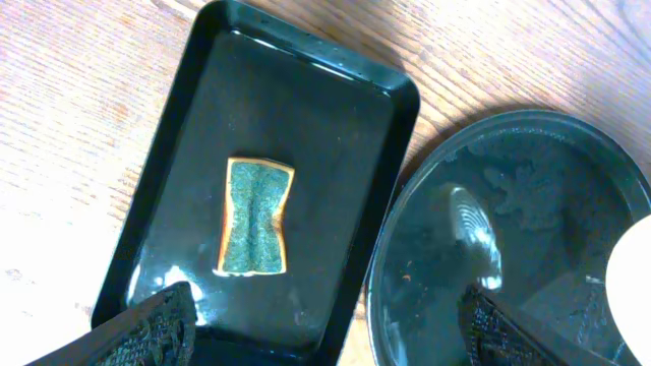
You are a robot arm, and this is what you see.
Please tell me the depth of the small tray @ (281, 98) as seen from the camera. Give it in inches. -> 11.4
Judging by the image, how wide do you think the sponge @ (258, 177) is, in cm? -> 4.6
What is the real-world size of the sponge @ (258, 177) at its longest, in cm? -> 9.4
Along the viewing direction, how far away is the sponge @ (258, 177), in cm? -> 26.4
